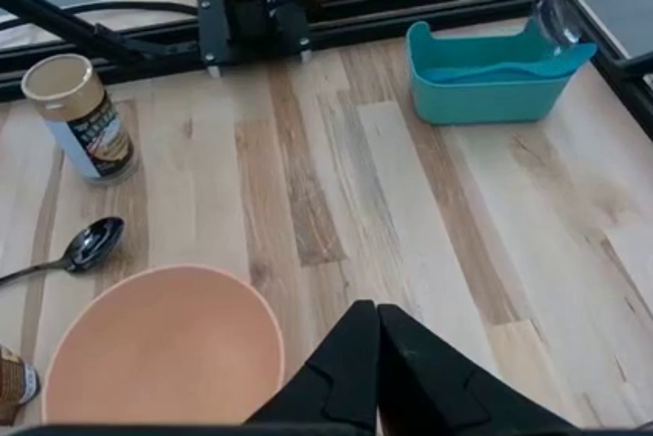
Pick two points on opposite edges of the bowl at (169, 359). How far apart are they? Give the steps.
Physical size ≈ 14.2 cm
Edge pixels: (59, 345), (281, 345)
Size in the image = 281 − 59 = 222 px
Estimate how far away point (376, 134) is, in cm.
51.3
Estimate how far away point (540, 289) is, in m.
0.409
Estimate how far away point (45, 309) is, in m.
0.420
